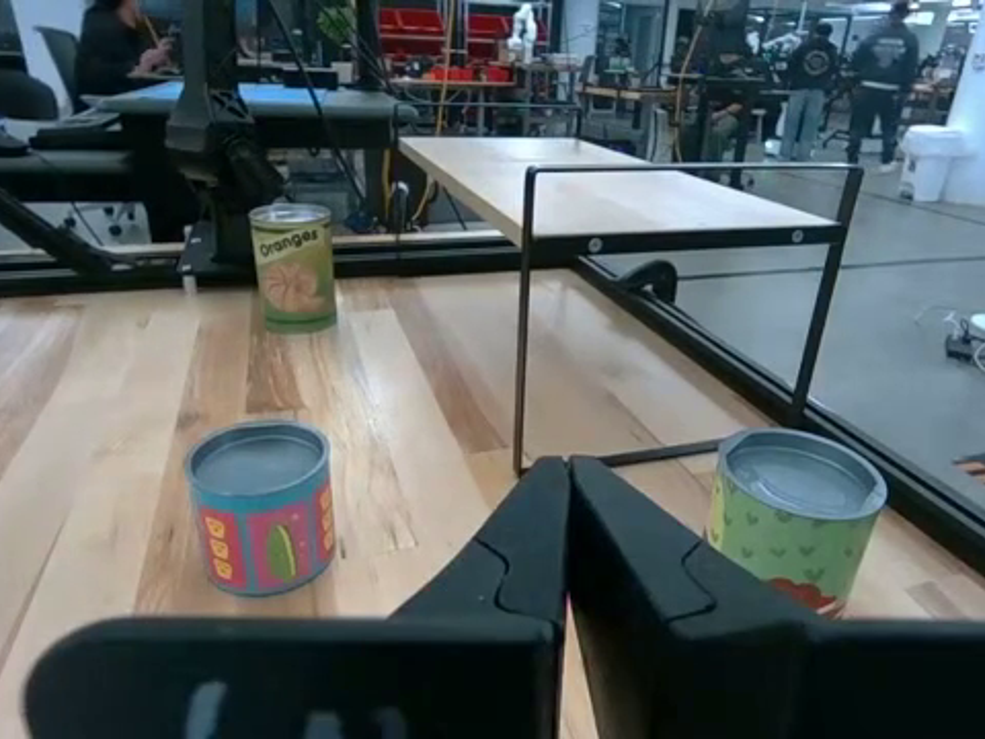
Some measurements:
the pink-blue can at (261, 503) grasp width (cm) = 6
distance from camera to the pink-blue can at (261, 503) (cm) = 29
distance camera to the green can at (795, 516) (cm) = 25
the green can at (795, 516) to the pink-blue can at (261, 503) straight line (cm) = 22
